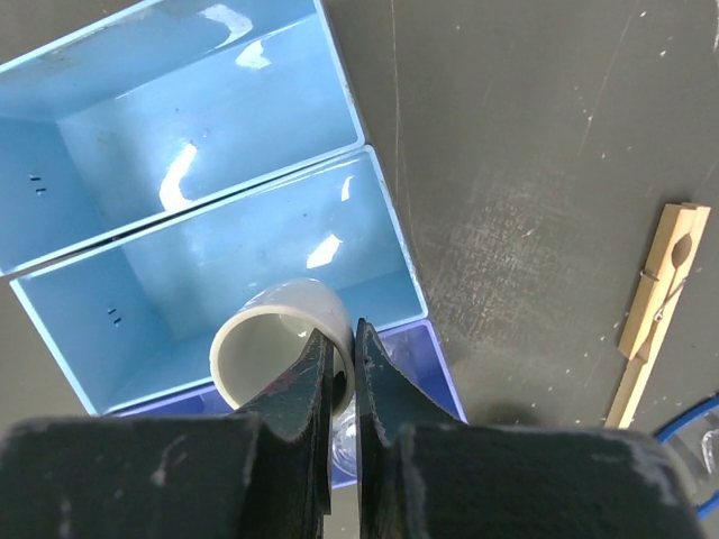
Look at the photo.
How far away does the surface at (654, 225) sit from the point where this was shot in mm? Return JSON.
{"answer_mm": 237}
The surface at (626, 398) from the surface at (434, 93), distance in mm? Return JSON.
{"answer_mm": 209}
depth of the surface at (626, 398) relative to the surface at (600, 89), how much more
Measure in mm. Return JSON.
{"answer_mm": 42}
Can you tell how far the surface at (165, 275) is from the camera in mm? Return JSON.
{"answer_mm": 260}
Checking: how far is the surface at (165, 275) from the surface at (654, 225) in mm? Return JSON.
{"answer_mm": 278}
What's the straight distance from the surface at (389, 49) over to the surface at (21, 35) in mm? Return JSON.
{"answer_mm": 193}
